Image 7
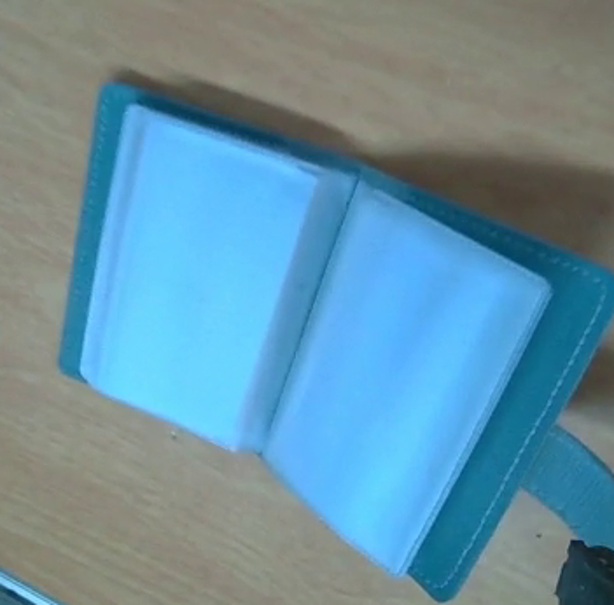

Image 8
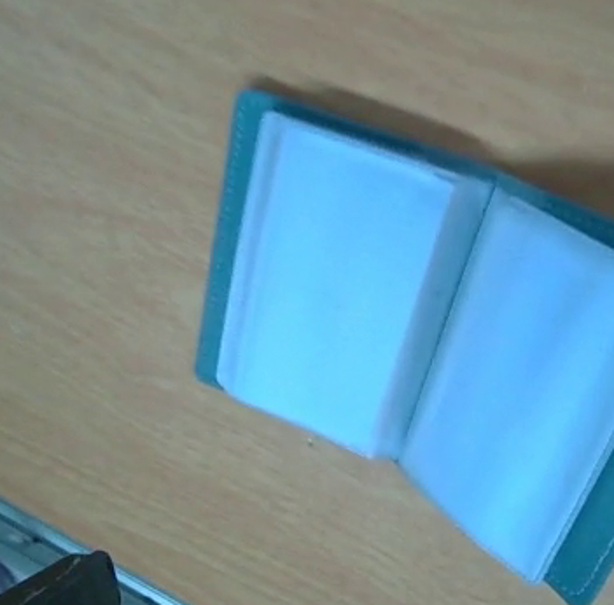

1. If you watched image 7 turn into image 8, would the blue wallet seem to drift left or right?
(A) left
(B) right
B
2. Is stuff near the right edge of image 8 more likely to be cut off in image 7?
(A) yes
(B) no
B
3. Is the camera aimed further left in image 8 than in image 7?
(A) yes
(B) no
A
